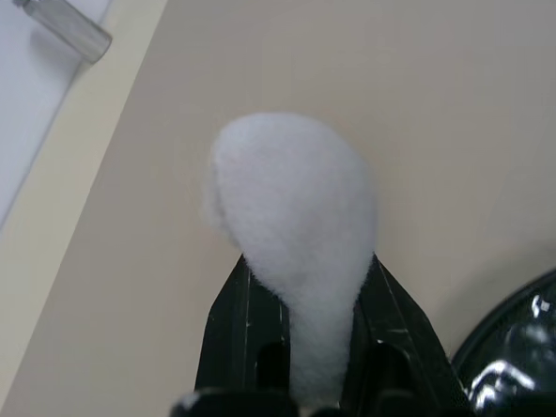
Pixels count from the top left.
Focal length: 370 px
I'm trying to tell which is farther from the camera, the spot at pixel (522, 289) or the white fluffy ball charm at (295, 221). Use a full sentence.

In this photo, of the spot at pixel (522, 289) and the white fluffy ball charm at (295, 221), the more distant one is the spot at pixel (522, 289).

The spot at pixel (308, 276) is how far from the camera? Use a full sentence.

The spot at pixel (308, 276) has a depth from the camera of 0.065 m.

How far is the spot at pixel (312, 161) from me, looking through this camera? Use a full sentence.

The range from the camera to the spot at pixel (312, 161) is 0.067 m.

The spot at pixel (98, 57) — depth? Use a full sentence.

As far as I can tell, the spot at pixel (98, 57) is 0.437 m from the camera.

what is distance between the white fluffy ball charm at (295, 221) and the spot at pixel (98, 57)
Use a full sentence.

Measured in 3D, the distance from the white fluffy ball charm at (295, 221) to the spot at pixel (98, 57) is 0.468 m.

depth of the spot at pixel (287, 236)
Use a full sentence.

The z-distance from the camera to the spot at pixel (287, 236) is 0.065 m.

